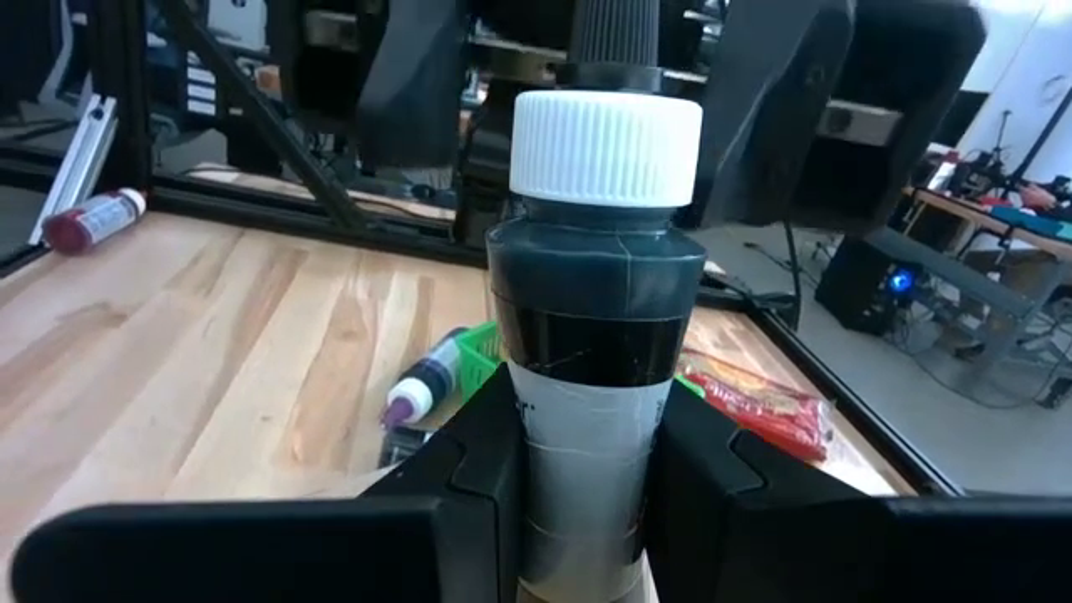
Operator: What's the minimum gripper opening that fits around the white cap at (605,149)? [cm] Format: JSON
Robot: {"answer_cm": 1.5}
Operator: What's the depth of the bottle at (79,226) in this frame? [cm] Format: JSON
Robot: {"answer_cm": 44.5}
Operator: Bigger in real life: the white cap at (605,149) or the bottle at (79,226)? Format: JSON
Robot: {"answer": "bottle"}
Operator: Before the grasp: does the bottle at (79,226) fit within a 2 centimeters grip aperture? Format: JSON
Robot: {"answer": false}
